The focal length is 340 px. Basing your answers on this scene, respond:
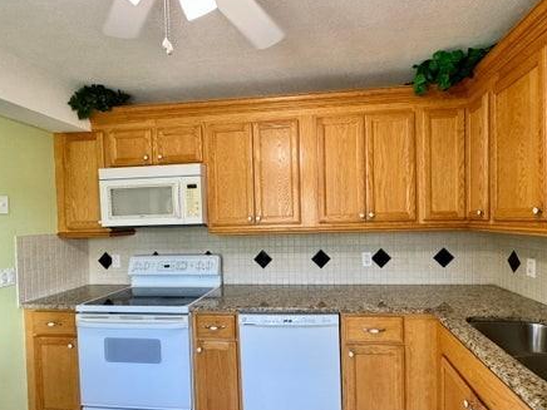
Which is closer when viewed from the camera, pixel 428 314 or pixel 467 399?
pixel 467 399

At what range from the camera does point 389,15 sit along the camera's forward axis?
1671 mm

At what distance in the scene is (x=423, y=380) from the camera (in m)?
1.93

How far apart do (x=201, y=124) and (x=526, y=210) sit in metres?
2.03

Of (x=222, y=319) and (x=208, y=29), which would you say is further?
(x=222, y=319)

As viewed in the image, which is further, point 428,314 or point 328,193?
point 328,193

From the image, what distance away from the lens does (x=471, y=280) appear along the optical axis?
2481 mm

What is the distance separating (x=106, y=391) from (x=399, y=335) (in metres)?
1.90

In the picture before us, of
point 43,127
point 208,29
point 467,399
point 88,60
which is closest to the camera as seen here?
point 467,399

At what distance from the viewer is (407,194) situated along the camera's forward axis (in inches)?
89.4

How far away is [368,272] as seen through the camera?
8.54 ft

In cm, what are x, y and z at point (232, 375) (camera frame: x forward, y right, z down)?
(213, -26, 109)

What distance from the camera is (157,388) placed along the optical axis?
2148mm

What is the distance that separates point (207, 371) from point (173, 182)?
1.28 metres

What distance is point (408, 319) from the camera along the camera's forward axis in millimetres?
1959

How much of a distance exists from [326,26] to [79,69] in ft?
5.03

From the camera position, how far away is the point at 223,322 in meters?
2.16

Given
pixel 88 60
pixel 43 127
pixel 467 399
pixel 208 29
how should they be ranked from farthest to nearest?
pixel 43 127, pixel 88 60, pixel 208 29, pixel 467 399

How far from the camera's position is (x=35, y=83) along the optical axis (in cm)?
225

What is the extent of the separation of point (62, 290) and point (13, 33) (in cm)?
180

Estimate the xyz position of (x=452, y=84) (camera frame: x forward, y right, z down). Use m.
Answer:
(2.04, 1.06, -0.70)

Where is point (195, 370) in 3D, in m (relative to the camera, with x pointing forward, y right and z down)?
(2.16, -0.50, 1.07)

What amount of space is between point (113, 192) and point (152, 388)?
137 cm
